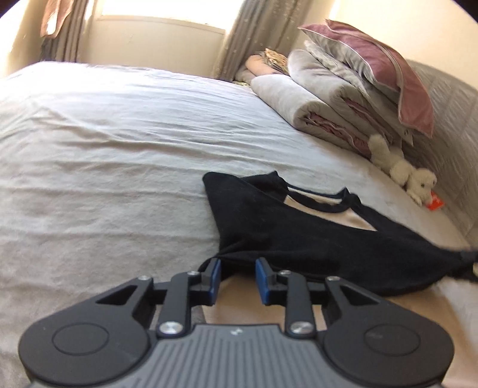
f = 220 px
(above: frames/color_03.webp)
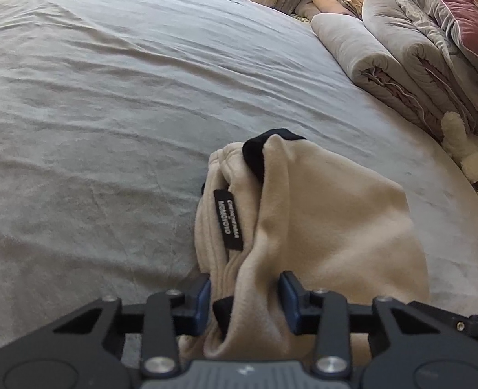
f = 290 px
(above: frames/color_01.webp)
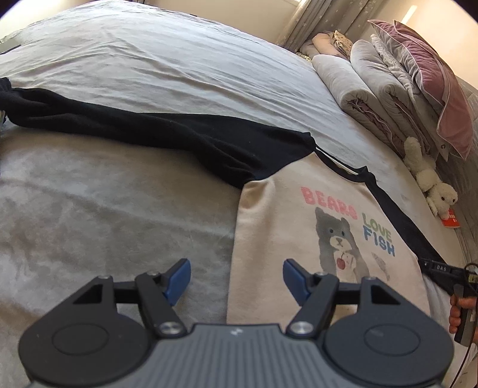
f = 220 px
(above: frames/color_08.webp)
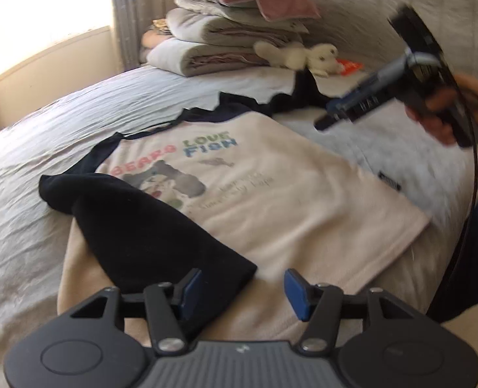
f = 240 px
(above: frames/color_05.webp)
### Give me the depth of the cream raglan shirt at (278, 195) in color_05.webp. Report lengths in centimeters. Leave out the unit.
26.5

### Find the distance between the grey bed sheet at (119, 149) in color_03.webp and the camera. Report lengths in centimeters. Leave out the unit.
27.7

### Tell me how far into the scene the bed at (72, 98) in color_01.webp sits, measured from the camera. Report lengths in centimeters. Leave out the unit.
23.4

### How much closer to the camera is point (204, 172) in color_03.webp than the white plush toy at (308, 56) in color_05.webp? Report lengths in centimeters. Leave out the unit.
47.9

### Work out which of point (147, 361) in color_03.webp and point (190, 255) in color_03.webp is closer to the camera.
point (147, 361) in color_03.webp

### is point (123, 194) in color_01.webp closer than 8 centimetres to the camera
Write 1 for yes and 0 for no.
0

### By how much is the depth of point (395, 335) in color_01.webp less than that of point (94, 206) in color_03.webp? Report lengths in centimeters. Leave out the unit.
12.4

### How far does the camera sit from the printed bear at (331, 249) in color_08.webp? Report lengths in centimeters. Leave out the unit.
24.1

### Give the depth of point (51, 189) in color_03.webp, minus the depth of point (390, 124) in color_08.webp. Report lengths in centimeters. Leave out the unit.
-47.7

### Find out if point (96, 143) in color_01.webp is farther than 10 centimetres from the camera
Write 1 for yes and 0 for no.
1

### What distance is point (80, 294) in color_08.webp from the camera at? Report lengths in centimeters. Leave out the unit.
7.0

